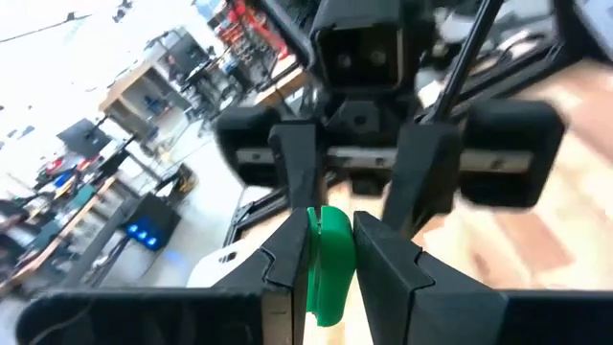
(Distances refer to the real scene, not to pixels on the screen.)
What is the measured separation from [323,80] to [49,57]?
504.2 cm

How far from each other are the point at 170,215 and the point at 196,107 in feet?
7.089

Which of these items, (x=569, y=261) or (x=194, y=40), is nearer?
(x=569, y=261)

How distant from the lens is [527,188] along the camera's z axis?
0.166 meters

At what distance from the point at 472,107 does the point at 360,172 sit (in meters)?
0.071

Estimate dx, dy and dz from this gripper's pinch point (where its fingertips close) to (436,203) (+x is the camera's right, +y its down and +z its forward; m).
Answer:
(0.059, -0.004, 0.058)

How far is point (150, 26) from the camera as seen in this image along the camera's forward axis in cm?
447.8

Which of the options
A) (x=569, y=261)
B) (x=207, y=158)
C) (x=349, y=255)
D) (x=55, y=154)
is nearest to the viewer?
(x=349, y=255)

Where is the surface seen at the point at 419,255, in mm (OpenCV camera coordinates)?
(26, 19, 72)

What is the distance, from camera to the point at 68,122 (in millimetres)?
3905

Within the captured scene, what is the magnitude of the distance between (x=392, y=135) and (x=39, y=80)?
5001mm

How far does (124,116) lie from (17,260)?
89.71 inches

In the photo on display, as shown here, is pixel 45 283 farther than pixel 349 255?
Yes

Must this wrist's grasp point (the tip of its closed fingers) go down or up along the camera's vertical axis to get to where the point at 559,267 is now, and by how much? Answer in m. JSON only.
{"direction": "down", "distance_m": 0.074}

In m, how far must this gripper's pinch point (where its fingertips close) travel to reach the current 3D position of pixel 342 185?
0.531

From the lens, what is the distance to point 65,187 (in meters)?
3.380

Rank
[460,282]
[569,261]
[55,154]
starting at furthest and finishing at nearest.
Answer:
[55,154] → [569,261] → [460,282]

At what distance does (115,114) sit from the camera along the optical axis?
14.522 ft

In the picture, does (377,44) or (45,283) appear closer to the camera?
(377,44)

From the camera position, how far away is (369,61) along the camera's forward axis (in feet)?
0.551

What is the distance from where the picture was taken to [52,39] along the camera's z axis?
3.806 metres

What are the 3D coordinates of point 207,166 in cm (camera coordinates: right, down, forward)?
(-149.8, -13.6, 458.4)

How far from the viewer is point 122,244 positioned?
11.734ft

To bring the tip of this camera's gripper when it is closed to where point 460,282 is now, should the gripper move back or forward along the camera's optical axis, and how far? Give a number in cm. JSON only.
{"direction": "back", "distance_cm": 4.9}

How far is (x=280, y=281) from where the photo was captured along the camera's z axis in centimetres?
6.0

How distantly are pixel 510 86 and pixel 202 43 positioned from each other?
5108 mm

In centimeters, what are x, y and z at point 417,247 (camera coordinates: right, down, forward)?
(2.6, 1.8, 7.6)
